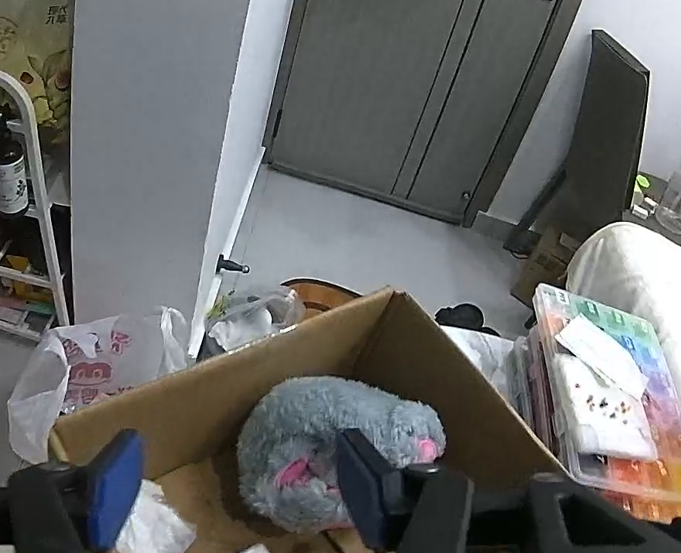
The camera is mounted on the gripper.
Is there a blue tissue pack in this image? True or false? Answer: false
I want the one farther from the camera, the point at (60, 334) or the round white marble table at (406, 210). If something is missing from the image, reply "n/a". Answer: n/a
How far apart, point to point, are the point at (337, 109) and the point at (517, 84)? Answer: About 57.4 cm apart.
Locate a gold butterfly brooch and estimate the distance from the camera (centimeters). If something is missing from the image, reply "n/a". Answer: n/a
Point to the open cardboard box, then give the depth in centimeters. If something is missing from the image, reply "n/a". Answer: (465, 375), 29.9 cm
